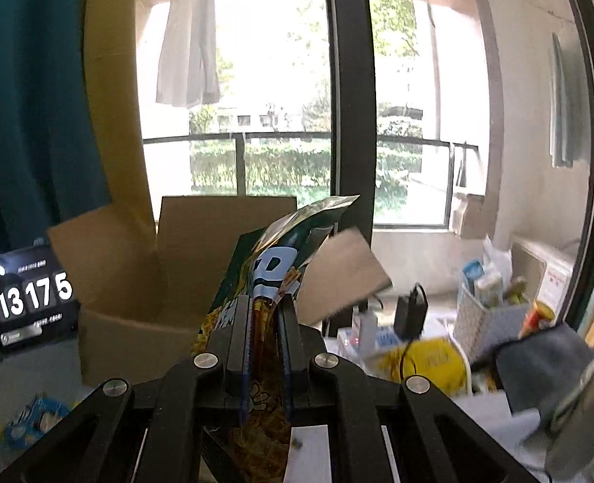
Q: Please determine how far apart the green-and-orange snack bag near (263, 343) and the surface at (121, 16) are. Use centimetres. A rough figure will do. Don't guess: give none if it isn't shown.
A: 51 cm.
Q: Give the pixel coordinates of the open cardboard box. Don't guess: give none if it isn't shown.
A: (171, 295)
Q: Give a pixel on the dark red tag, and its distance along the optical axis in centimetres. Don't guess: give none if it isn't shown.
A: none
